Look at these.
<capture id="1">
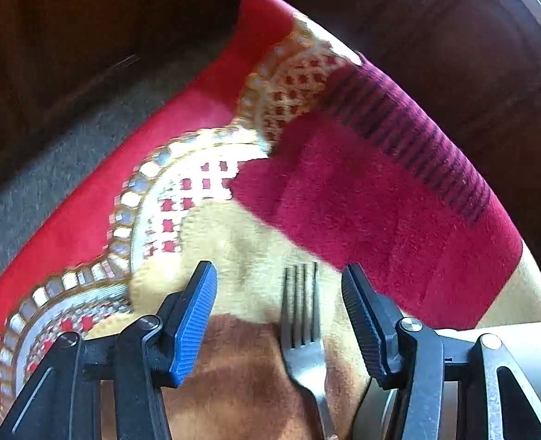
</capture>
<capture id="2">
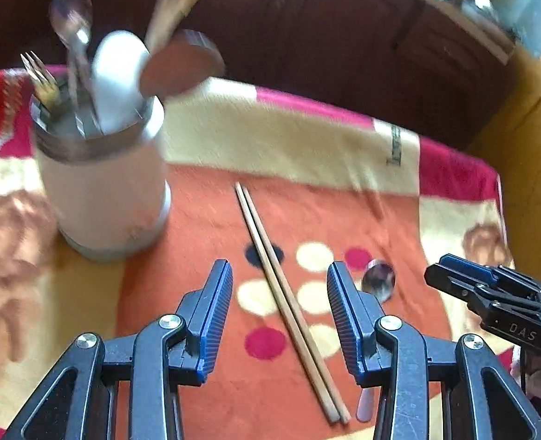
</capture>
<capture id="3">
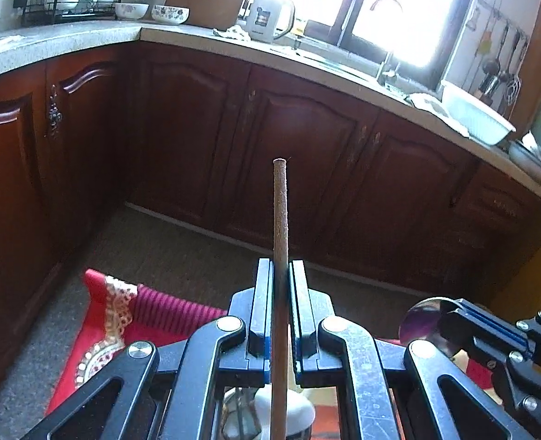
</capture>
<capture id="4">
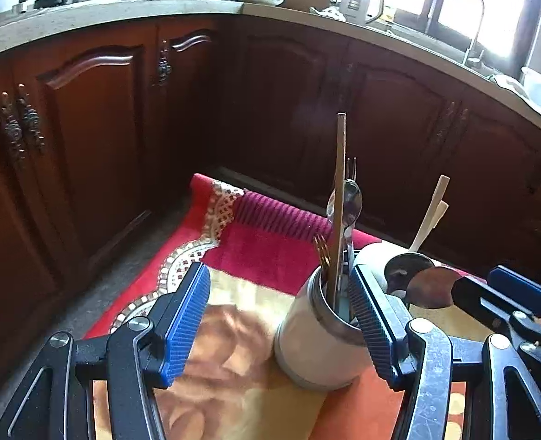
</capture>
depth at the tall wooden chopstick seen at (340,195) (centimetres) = 20.2
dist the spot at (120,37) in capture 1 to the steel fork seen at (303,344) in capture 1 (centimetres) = 64.8
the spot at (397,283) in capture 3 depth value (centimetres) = 119.3
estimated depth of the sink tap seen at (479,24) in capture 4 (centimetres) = 74.7
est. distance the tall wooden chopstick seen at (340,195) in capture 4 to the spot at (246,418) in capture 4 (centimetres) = 22.3
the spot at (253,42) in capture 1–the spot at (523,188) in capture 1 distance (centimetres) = 100.0
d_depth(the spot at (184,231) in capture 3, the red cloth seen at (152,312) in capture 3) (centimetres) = 85.1
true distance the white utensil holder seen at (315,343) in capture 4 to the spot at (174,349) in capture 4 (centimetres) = 15.9
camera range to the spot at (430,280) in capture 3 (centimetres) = 115.4
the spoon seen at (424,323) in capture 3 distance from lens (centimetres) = 13.0
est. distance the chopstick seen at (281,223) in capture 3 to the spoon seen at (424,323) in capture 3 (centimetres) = 9.4
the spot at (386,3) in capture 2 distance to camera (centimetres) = 66.8
